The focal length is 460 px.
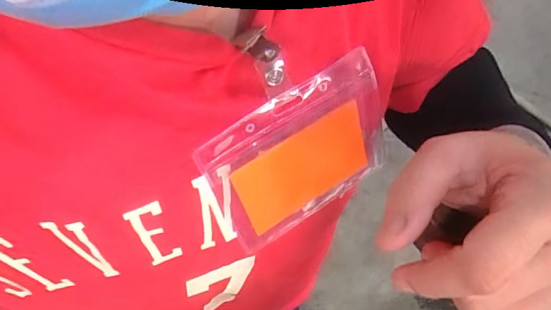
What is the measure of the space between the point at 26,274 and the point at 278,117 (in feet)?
0.484

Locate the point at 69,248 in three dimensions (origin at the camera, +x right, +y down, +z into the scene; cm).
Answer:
(-9.8, 4.4, 21.8)

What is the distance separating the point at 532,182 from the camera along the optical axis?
0.178 meters

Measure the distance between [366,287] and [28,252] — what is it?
130.5cm

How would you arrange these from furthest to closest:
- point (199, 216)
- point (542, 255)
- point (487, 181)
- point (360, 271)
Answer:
point (360, 271) → point (199, 216) → point (487, 181) → point (542, 255)

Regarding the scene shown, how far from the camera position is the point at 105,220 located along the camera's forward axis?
203 mm

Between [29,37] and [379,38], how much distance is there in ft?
0.573

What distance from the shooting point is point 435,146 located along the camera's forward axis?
214 millimetres

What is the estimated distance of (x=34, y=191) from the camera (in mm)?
191

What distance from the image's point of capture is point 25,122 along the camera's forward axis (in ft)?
0.581

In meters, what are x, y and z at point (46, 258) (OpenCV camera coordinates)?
(-0.111, 0.050, 0.221)

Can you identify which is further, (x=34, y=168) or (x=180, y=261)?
(x=180, y=261)

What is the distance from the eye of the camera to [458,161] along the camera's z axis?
203 mm

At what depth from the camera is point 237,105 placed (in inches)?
8.23

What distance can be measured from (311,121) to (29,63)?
125 mm

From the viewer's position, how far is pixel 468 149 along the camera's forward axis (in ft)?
0.678

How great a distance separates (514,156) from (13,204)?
0.700ft

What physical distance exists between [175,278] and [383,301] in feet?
4.054

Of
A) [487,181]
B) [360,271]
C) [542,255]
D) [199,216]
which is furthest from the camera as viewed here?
[360,271]

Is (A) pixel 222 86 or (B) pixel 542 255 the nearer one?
(B) pixel 542 255

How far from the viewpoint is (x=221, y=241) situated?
24.5 centimetres

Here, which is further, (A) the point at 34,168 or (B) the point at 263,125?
(B) the point at 263,125

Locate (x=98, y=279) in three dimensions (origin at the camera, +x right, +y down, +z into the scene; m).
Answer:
(-0.092, 0.065, 0.238)
